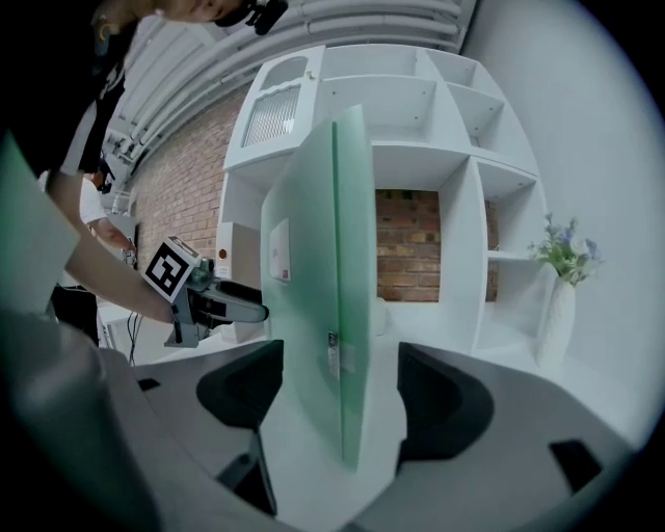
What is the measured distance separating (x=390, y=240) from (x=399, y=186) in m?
0.209

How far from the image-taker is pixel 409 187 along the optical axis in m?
0.505

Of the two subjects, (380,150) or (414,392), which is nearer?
(414,392)

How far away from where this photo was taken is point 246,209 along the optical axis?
0.501 meters

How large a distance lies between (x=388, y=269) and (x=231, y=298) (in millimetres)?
549

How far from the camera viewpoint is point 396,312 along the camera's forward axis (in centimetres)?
53.2

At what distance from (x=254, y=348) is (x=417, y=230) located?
66.1 cm

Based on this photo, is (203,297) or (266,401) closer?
(266,401)

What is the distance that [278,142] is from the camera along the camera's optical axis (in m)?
0.338

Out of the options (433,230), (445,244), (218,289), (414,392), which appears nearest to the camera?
(414,392)

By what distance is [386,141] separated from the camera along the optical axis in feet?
1.008

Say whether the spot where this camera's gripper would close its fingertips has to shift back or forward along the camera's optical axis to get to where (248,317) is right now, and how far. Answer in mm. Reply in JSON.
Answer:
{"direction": "forward", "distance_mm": 87}

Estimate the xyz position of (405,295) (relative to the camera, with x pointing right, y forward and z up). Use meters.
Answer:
(0.280, 0.600, -0.115)

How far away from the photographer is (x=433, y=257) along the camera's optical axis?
57.4 cm

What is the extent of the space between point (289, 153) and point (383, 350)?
0.568 metres

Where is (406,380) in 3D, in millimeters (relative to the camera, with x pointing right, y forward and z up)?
(37, 69, -60)

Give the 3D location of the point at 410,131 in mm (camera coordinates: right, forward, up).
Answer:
(183, 293, 335)

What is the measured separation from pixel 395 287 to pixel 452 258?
0.248 m

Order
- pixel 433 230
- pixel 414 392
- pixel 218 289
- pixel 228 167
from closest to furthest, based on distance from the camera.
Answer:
pixel 414 392
pixel 218 289
pixel 228 167
pixel 433 230

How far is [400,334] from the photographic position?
1.476 feet

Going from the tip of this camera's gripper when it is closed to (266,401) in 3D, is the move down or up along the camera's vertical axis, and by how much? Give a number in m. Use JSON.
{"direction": "down", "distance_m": 0.018}

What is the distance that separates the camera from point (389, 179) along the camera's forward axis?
0.466 m

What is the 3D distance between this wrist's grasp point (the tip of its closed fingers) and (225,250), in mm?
377

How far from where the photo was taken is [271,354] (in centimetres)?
7.6

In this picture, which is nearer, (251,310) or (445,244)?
(251,310)

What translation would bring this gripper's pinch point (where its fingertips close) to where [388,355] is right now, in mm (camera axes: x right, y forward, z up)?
(132, 236, -162)

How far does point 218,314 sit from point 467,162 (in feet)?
2.018
